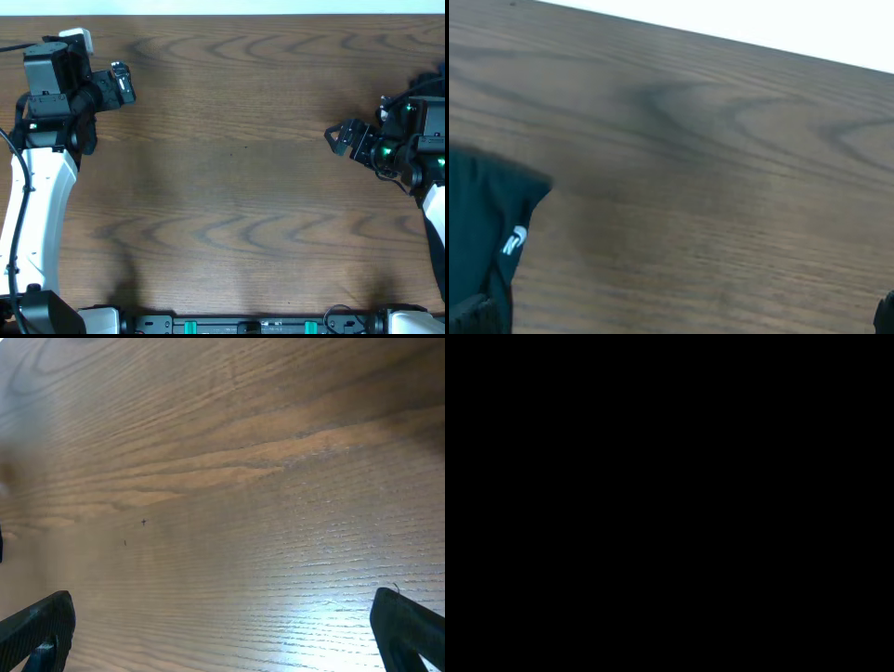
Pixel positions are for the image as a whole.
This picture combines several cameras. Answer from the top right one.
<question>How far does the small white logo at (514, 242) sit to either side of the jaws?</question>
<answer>Left by 13.3cm</answer>
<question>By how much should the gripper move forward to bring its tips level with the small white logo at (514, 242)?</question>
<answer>17.6cm</answer>
